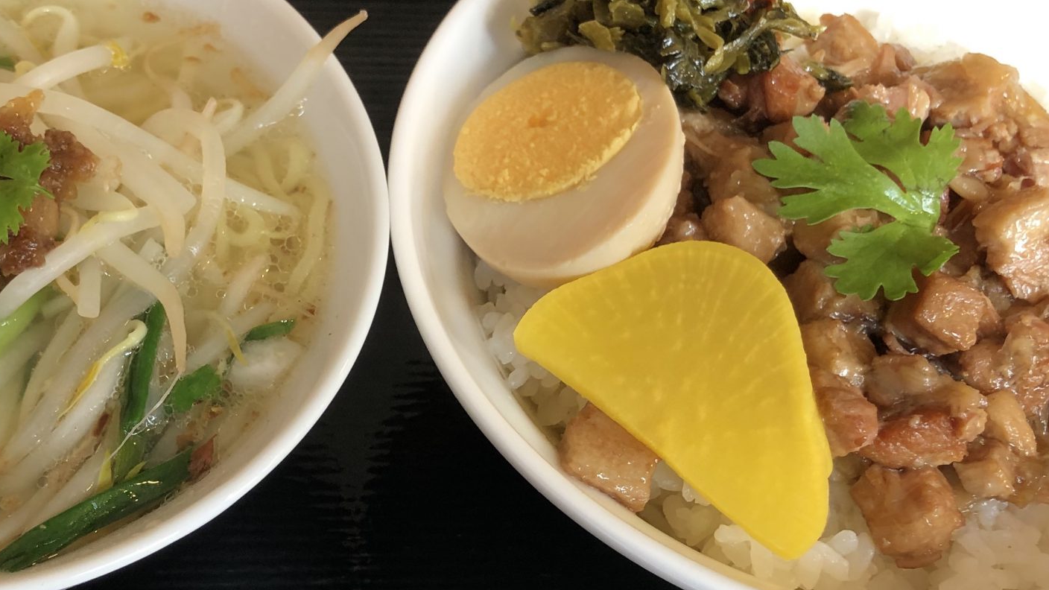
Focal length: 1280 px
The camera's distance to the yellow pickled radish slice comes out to 23 cm.
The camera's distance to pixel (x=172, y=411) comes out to 25 cm.
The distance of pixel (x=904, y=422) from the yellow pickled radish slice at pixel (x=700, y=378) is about 5 cm.
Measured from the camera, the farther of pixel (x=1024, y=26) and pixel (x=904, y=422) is pixel (x=1024, y=26).
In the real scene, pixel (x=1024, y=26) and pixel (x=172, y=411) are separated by 22 cm, point to point.
